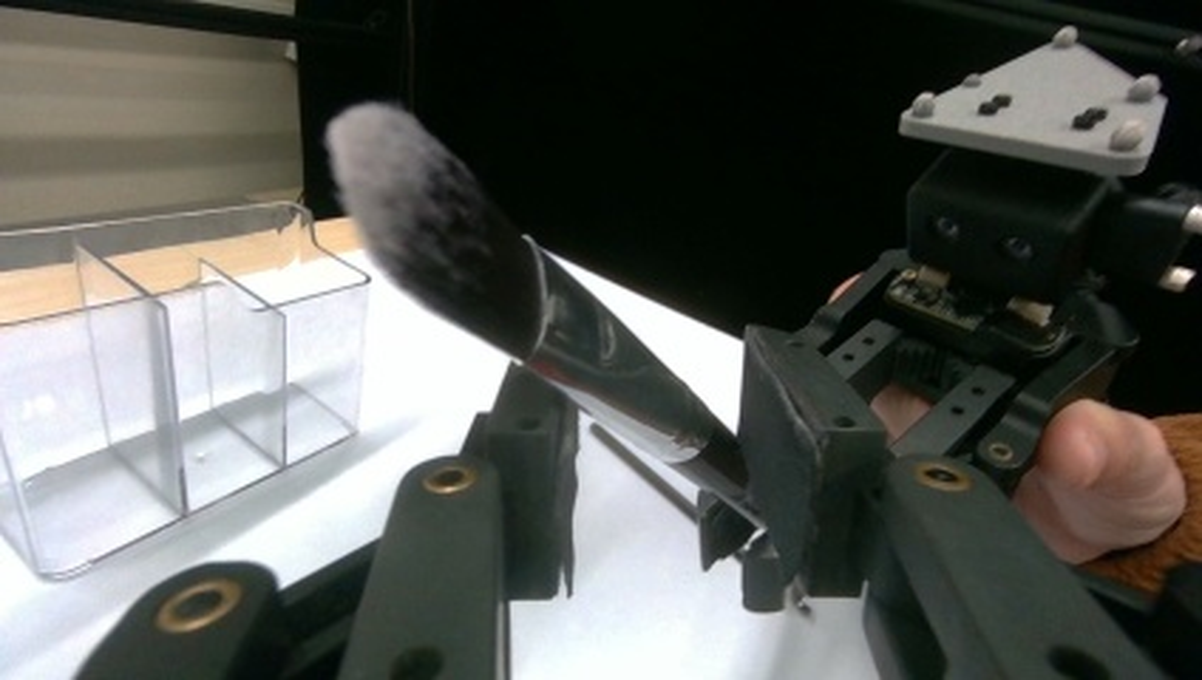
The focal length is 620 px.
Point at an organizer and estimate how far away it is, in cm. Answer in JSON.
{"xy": [185, 318], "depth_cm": 20.2}
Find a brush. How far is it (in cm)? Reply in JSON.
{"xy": [449, 247], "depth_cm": 5.6}
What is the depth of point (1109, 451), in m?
0.157
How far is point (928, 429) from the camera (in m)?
0.151
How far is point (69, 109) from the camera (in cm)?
116.7
